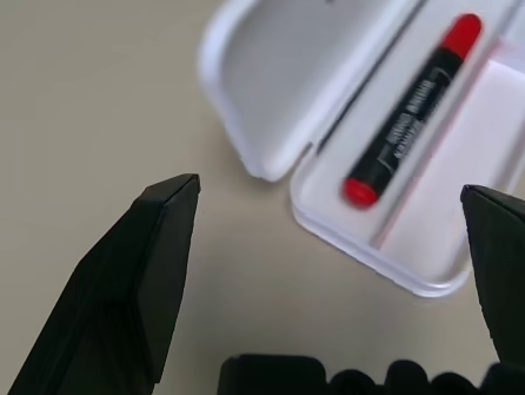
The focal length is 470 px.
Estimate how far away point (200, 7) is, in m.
0.272
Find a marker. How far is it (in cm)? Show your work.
Pixel: (377, 165)
Edges: (400, 100), (428, 119)
Apparent size = sqrt((428 - 400)^2 + (119 - 100)^2) = 34 px
Actual size ≈ 1.6 cm
Depth = focal length * actual size / apparent size = 470 * 1.6 / 34 = 22.1 cm
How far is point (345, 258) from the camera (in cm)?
20.6
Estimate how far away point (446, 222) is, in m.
0.209
